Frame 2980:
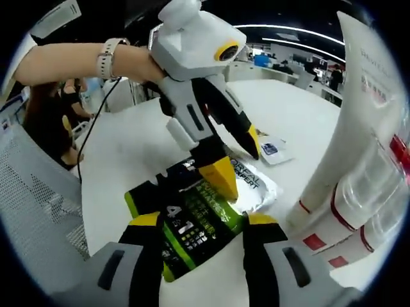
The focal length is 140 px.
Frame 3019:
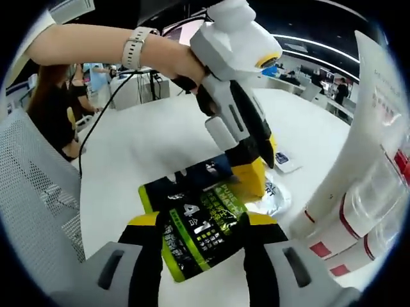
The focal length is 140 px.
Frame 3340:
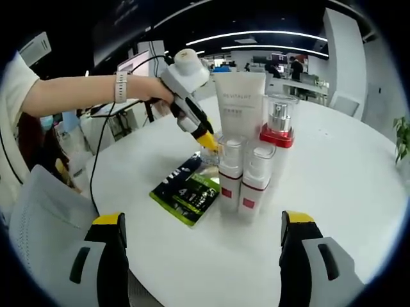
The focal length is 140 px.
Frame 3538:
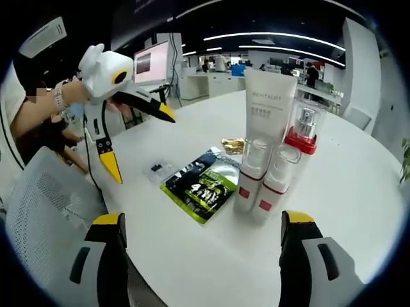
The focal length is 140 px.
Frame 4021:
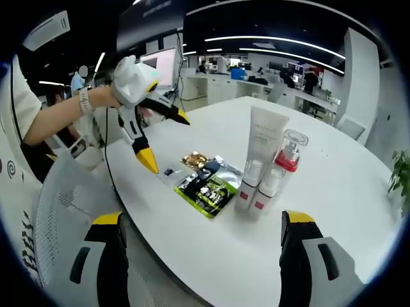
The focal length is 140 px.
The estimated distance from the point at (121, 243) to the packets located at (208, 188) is 9.6 inches.
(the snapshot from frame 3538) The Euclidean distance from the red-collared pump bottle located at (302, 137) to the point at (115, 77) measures 9.3 inches.
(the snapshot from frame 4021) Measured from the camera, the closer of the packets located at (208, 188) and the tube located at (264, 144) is the tube.
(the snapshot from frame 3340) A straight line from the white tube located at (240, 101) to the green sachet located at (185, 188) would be 7.0 inches long.
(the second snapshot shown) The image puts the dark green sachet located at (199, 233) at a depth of 4.1 inches.
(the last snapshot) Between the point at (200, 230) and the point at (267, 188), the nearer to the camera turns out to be the point at (267, 188).
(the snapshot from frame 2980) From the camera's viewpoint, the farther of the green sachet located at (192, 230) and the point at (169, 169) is the point at (169, 169).
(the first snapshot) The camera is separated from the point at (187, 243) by 4.1 inches.
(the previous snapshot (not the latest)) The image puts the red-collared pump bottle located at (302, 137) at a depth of 4.4 inches.
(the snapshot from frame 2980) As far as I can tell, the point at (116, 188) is 6.1 inches from the camera.
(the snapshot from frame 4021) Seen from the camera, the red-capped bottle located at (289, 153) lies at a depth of 6.6 inches.
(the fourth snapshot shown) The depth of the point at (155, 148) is 14.1 inches.
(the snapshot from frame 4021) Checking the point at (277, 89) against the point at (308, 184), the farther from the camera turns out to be the point at (277, 89).
